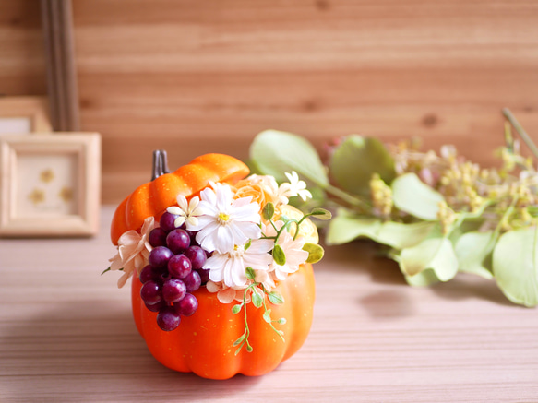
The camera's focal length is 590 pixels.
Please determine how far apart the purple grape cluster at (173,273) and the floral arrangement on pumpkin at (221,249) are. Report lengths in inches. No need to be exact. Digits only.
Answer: 1
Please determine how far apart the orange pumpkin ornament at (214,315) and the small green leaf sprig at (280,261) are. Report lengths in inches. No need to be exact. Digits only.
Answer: 2
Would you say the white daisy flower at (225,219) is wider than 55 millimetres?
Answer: No
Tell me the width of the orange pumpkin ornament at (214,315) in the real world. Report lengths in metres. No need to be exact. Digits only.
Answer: 0.10
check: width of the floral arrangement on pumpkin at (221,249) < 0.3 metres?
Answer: Yes
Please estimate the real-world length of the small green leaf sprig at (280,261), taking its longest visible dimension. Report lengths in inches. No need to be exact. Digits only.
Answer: 3
